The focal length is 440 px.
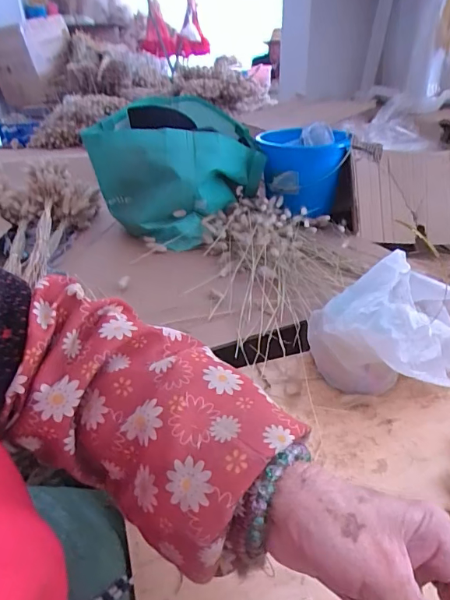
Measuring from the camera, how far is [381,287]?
0.506 meters

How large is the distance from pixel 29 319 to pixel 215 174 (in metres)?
0.729

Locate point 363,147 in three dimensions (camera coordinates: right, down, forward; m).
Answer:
(0.341, -0.374, 1.072)

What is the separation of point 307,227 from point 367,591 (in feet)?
2.682

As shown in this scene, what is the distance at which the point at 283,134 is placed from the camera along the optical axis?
101.5cm

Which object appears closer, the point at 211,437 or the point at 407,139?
the point at 211,437

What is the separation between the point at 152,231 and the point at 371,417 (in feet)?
1.978

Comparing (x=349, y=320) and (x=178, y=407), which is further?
(x=349, y=320)

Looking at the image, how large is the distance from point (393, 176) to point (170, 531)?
1.072 meters

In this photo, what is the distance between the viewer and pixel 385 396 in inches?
21.69

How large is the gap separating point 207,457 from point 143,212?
2.604 feet

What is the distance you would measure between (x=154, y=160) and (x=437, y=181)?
0.720m

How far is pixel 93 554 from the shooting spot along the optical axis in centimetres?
38.1

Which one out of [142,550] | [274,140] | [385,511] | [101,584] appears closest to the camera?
[385,511]

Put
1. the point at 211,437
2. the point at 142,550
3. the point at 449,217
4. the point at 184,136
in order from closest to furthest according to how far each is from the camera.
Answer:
the point at 211,437
the point at 142,550
the point at 184,136
the point at 449,217

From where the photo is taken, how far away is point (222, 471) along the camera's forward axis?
226mm

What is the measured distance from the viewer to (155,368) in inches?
10.93

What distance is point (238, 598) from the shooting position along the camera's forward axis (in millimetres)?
364

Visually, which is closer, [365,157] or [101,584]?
[101,584]

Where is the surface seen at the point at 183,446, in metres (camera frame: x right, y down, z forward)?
(-0.023, 0.081, 0.241)

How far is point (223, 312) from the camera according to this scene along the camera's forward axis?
698 mm

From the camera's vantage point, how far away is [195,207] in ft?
3.051

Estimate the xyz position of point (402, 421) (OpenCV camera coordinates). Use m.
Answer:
(0.213, 0.146, 0.522)
